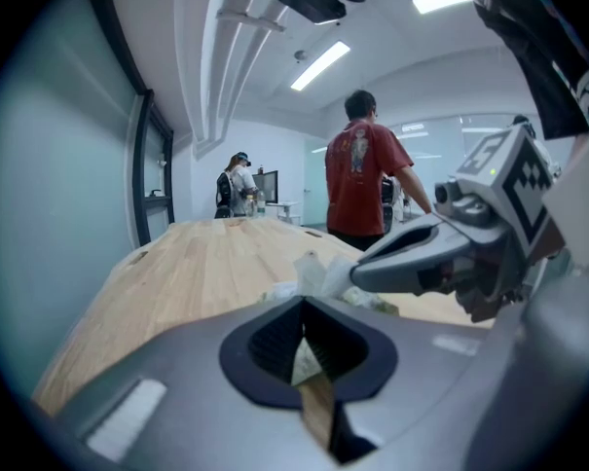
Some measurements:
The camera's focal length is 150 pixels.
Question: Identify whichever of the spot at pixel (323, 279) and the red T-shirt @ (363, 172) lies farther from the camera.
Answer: The red T-shirt @ (363, 172).

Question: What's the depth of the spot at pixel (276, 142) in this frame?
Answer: 3.00 m.

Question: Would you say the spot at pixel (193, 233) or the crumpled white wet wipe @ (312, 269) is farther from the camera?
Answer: The spot at pixel (193, 233).

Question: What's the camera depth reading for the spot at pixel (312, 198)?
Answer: 3.84 m.

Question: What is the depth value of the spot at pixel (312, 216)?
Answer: 3.97 m.

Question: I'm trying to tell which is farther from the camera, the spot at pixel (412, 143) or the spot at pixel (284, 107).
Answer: The spot at pixel (284, 107).

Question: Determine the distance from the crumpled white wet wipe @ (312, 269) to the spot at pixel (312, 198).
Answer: 3.87 m.

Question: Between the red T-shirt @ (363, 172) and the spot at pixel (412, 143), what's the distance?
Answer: 2.64 m.

